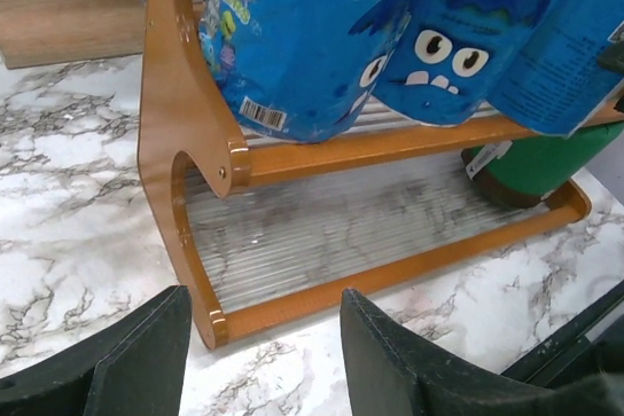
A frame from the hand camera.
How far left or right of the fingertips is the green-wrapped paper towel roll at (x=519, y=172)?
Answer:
Around 26.4 centimeters to the right.
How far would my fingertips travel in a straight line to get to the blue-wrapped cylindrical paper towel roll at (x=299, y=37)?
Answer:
About 12.9 centimeters straight-line.
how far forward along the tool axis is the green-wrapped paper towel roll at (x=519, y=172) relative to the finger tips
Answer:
It's 28.3 centimeters.
